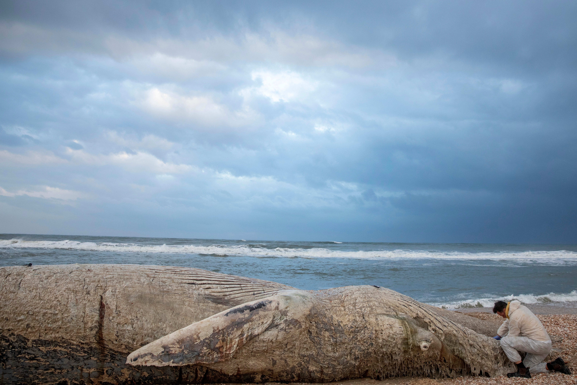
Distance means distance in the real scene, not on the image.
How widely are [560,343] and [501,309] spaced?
1796 mm

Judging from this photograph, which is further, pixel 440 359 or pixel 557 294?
pixel 557 294

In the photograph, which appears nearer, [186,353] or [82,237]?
[186,353]

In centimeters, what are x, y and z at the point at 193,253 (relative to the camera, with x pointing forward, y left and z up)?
(2333, 719, -466)

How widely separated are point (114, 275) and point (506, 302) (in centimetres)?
554

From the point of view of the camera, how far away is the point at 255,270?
1399 cm

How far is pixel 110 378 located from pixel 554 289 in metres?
13.5

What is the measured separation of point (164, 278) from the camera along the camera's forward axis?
12.7 ft

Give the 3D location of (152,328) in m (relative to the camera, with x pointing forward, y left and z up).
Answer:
(3.48, 1.55, -1.53)

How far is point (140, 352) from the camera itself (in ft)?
9.67

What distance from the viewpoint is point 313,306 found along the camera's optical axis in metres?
3.60

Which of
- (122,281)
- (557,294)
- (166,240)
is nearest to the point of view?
(122,281)

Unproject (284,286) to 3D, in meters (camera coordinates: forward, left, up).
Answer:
(4.46, 0.06, -1.37)

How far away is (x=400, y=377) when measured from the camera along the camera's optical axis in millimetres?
3869

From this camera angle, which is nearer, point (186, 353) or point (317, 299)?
point (186, 353)

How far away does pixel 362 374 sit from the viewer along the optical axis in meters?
3.77

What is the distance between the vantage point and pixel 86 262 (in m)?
12.1

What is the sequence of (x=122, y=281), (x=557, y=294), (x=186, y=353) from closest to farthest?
(x=186, y=353), (x=122, y=281), (x=557, y=294)

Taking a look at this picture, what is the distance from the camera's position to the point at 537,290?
34.3ft

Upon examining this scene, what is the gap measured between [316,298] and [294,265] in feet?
43.2

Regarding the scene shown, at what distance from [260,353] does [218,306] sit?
0.76m

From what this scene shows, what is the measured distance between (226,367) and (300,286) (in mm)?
6654

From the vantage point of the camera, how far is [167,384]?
340cm
